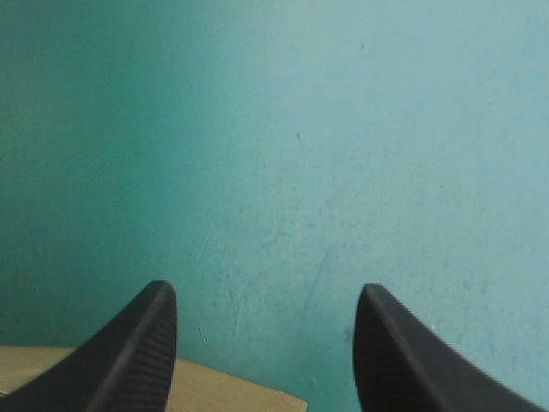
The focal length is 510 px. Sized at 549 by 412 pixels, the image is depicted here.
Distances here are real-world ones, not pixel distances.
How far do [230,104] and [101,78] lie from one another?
10.7 centimetres

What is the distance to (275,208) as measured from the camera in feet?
1.173

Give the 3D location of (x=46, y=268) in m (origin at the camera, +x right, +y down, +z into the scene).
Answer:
(-0.161, 0.044, 0.360)

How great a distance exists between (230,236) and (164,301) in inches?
9.77

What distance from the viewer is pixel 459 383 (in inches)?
3.17

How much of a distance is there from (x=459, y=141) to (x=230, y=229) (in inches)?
6.78

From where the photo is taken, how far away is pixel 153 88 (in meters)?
0.392

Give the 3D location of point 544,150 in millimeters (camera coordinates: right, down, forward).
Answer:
(184, -38, 354)

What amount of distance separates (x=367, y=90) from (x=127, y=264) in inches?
8.45

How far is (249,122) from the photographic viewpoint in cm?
37.8

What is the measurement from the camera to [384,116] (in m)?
0.370

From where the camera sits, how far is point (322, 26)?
0.397 m

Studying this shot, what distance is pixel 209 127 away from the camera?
379mm

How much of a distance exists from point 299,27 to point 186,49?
0.091 m

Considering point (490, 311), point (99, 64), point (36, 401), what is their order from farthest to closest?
point (99, 64) > point (490, 311) > point (36, 401)

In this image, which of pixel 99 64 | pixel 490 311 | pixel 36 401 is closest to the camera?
pixel 36 401

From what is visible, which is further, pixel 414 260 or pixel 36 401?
pixel 414 260

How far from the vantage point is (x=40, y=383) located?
0.248ft

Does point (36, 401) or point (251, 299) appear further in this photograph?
point (251, 299)

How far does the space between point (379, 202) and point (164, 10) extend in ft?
0.769

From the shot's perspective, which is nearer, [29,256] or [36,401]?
[36,401]

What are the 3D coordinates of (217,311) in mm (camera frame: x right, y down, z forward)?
(-38, 70, 341)

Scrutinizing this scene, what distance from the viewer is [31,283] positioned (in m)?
0.358
